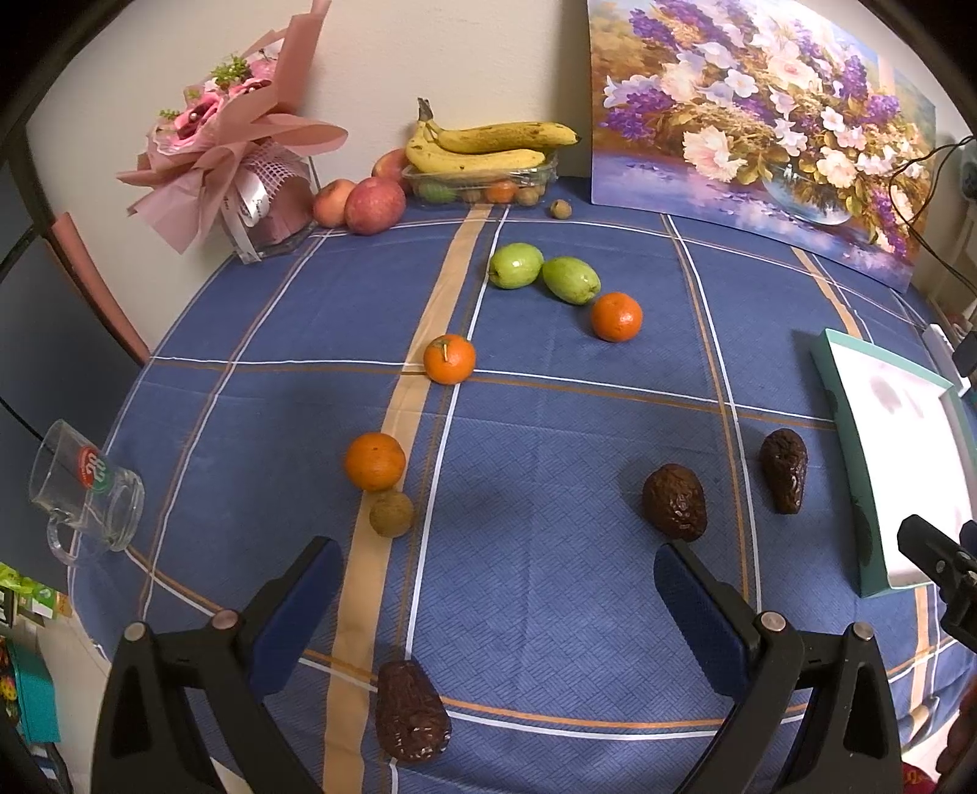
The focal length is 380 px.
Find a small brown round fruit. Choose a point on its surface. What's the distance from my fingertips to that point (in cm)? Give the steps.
Where the fingertips would meet: pixel (493, 526), depth ≈ 13.1 cm
Small brown round fruit: pixel (391, 514), depth ≈ 19.6 cm
Forward = object depth - fingertip depth = 19.6 - 13.1 = 6.5 cm
Right of the fingertips ≈ -5.6 cm
Down from the fingertips ≈ 1.2 cm
Distance = sqrt(forward^2 + right^2 + down^2) = sqrt(6.5^2 + (-5.6)^2 + 1.2^2) = 8.7 cm
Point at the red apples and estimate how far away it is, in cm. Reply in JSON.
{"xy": [374, 204], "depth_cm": 36.4}
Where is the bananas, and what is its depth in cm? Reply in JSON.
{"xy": [488, 147], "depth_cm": 37.2}
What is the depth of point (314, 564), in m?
0.09
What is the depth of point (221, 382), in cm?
29.5
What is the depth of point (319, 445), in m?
0.25
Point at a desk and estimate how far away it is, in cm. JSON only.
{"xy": [549, 610], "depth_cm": 18.2}
